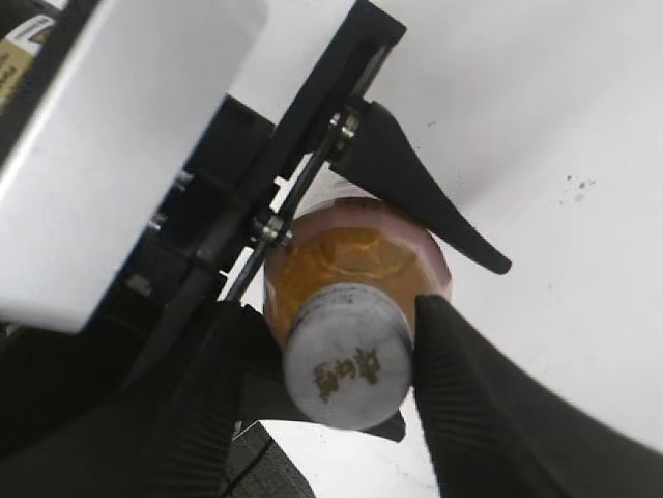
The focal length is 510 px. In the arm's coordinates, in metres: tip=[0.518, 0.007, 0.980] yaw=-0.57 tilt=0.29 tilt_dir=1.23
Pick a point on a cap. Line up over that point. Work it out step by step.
Cap: at (346, 358)
Going straight down, the gripper lands at: (329, 336)
Error right in the picture ≈ 0.005 m
Error up in the picture ≈ 0.000 m
Picture right, in the arm's axes = (cos(yaw), sin(yaw)) = (cos(-0.57), sin(-0.57)) = (0.842, -0.540)
Picture up, in the arm's axes = (-sin(yaw), cos(yaw)) = (0.540, 0.842)
Move = error right × picture right + error up × picture up = 0.005 × (0.842, -0.540) + 0.000 × (0.540, 0.842) = (0.004, -0.003) m
Target = tip + move = (0.518, 0.007) + (0.004, -0.003) = (0.522, 0.004) m
Distance to move = √(0.004² + (-0.003)²) = 0.005 m
Lined up before moving (within 0.02 m)? 0.005 < 0.02, so yes
